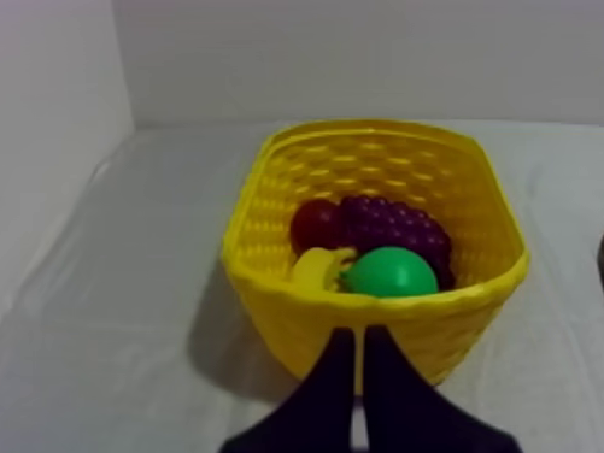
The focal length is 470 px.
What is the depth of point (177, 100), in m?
0.678
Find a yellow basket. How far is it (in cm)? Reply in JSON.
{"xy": [411, 163], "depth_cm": 42.4}
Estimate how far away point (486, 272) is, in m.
0.329
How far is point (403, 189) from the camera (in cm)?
43.6
